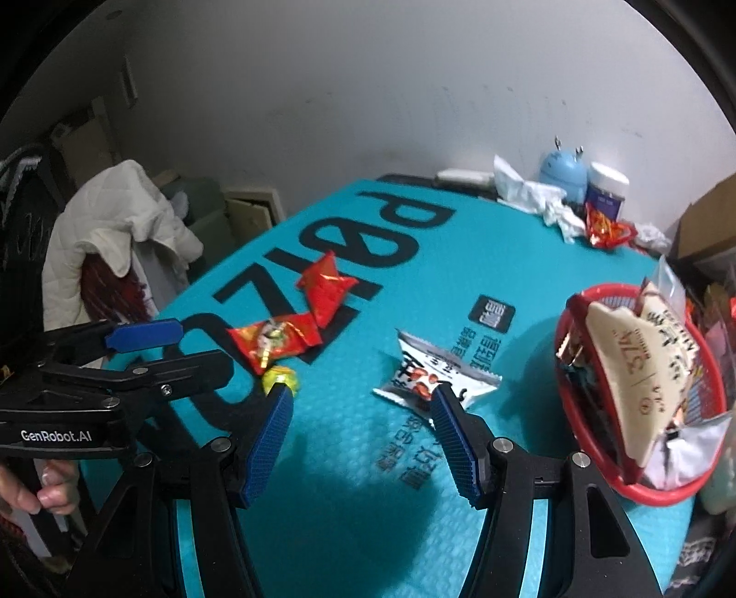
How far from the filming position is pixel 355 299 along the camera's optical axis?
0.28m

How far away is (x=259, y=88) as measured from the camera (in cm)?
57.3

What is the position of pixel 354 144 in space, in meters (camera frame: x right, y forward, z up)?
(-0.018, 0.569, 0.391)

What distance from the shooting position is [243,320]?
276 millimetres

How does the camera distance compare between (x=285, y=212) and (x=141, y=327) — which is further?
(x=285, y=212)

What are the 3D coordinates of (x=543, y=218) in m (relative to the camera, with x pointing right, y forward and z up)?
(0.269, 0.340, 0.142)

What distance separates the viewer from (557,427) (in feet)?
0.51

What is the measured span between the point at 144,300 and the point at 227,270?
17.70 inches

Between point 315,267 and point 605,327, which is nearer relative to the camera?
point 605,327

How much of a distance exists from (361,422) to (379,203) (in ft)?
1.12

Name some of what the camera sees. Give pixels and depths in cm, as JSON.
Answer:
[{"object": "teal mat", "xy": [345, 529], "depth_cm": 13.6}]

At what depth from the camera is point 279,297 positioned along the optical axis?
293 millimetres

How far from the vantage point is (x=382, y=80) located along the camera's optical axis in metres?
0.42

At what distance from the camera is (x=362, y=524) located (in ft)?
0.45

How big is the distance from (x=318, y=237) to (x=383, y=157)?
0.32 metres

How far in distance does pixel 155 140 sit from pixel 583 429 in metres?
2.03

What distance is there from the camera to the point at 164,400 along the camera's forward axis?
0.302ft

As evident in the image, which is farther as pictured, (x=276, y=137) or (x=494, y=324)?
(x=276, y=137)
